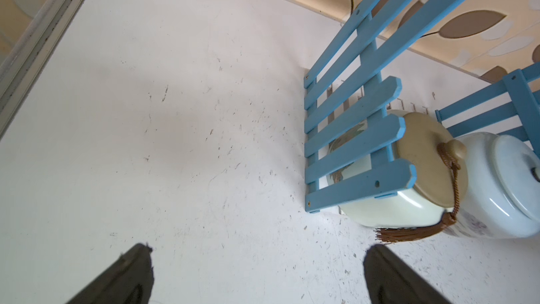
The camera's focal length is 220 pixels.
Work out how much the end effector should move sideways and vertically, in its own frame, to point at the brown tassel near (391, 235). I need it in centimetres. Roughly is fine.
right: 17 cm, down: 15 cm

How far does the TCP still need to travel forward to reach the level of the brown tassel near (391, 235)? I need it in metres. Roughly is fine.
0.13 m

